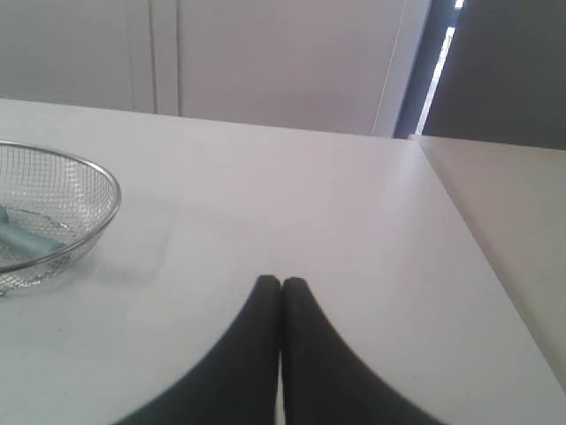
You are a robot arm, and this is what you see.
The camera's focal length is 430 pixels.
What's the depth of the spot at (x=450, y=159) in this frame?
I'd estimate 73.2cm.
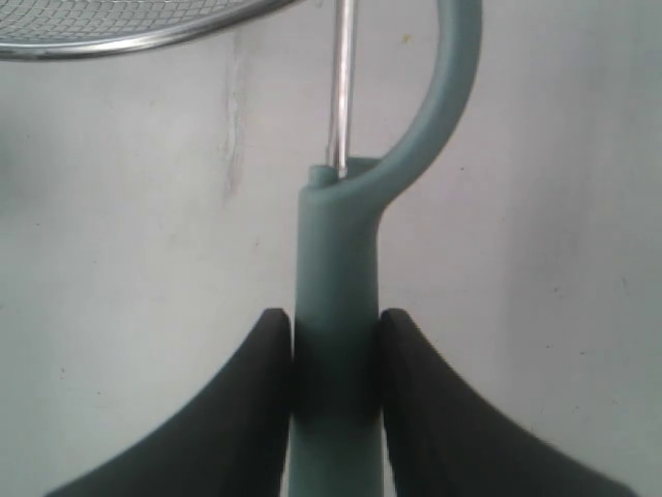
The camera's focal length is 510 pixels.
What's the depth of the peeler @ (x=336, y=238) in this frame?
I'd estimate 11.3cm.
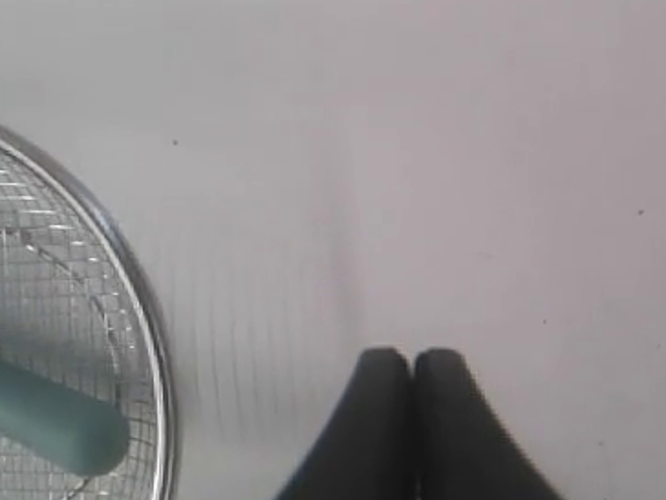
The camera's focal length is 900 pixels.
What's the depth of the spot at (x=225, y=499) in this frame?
I'd estimate 32.3cm.
